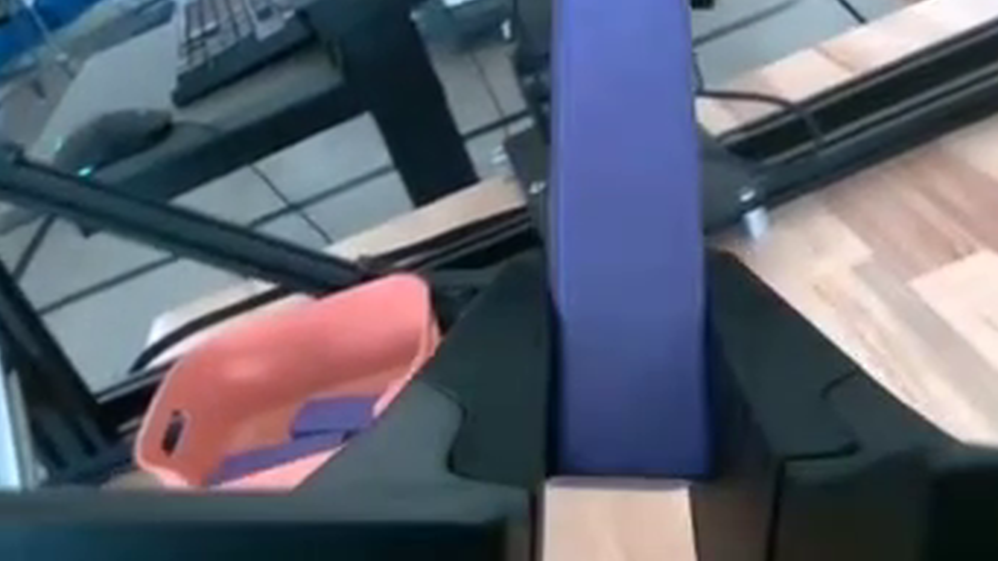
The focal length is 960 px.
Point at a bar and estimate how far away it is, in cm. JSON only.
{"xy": [614, 109], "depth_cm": 10.1}
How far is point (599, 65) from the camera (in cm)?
10.2
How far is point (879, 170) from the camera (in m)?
0.557
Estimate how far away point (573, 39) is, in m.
0.104
